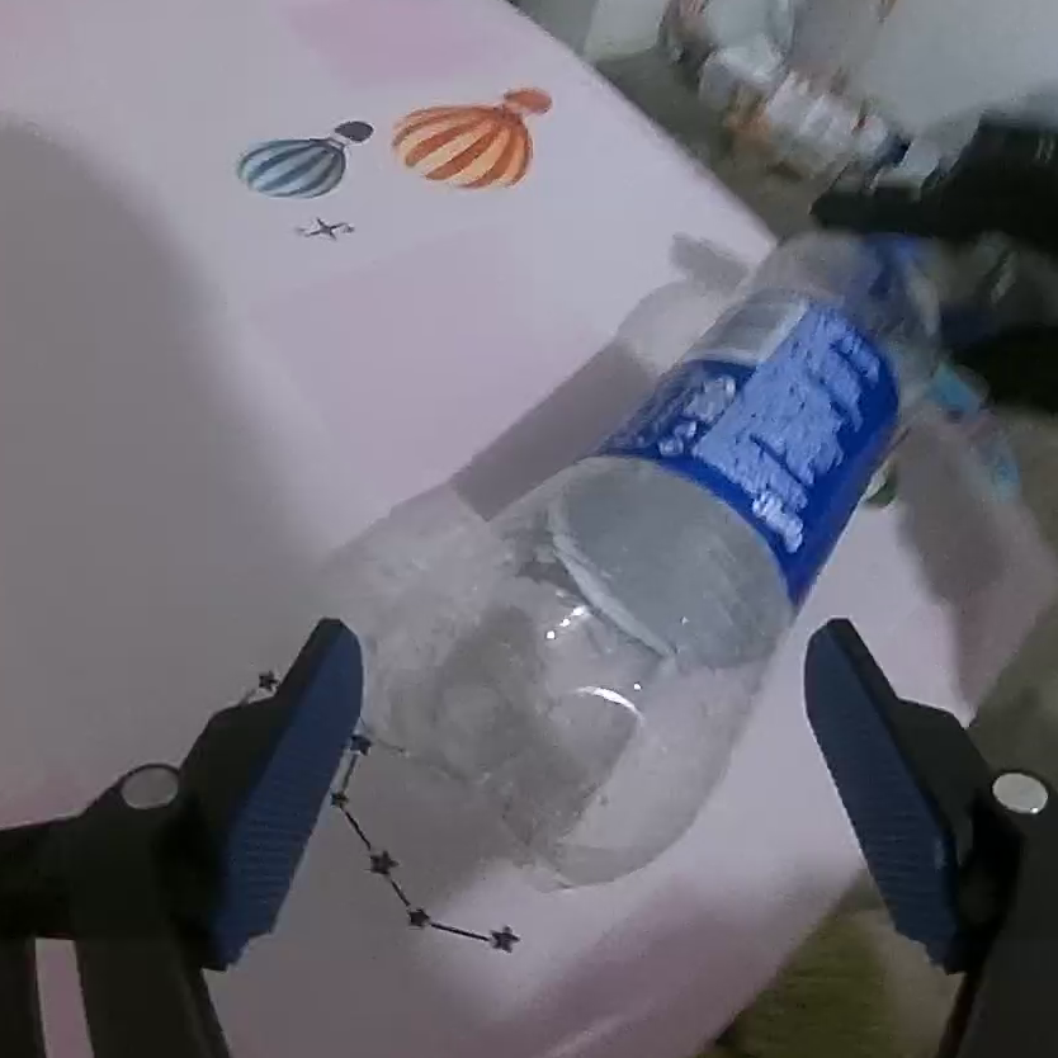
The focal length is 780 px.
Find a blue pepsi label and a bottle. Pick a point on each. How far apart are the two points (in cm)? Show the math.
Blue pepsi label: pixel (780, 411), depth ≈ 15.9 cm
Bottle: pixel (590, 680), depth ≈ 12.5 cm
Offset across the image ≈ 6.1 cm
Depth offset = 15.9 - 12.5 = 3.4 cm
Straight-line distance = √(offset across the image² + depth offset²) = √(6.1² + 3.4²) = 7.0 cm
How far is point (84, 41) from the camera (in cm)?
27.7
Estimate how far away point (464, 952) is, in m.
0.13
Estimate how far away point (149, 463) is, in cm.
17.9
